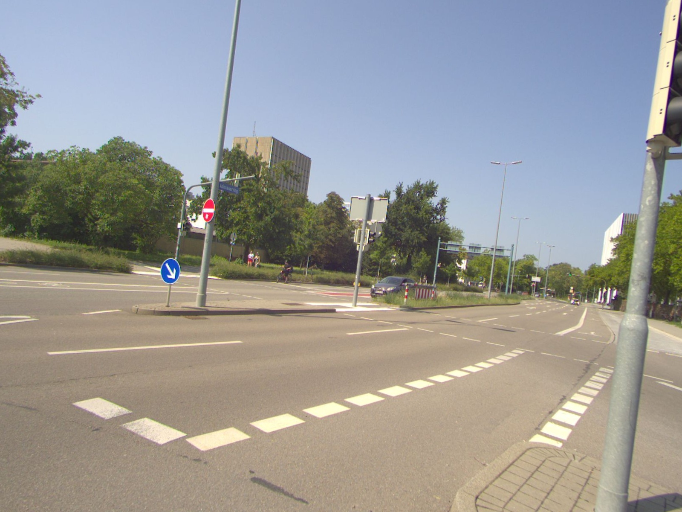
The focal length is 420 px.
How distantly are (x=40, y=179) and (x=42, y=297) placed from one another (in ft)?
63.8

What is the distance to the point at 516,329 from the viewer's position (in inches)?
621

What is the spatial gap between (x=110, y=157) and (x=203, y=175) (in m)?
11.6

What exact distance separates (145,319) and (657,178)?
864cm

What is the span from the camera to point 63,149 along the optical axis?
28.0 m

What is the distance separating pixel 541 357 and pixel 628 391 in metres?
2.46

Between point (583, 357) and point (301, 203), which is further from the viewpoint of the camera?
point (301, 203)

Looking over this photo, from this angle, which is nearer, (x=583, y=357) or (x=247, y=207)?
(x=583, y=357)

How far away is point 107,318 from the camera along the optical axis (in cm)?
830

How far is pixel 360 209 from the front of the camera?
710 inches

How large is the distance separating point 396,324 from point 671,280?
182 ft

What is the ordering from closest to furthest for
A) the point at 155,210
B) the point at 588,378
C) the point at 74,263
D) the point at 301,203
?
1. the point at 588,378
2. the point at 74,263
3. the point at 155,210
4. the point at 301,203

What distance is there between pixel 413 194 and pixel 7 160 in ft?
206

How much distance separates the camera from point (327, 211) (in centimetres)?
5949

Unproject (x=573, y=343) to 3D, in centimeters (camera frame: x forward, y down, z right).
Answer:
(1333, 269, 740)

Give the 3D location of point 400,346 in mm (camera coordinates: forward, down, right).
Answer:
(9070, 1884, 1288)

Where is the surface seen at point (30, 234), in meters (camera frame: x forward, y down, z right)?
(32.71, -1.58, -24.07)

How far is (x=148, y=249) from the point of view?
37.4 meters

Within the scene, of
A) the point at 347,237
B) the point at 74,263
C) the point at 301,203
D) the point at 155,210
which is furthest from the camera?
the point at 347,237

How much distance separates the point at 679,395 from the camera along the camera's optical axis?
25.4 ft

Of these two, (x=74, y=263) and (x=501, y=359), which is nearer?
(x=501, y=359)

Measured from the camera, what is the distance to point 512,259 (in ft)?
201

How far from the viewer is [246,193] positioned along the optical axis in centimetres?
4127
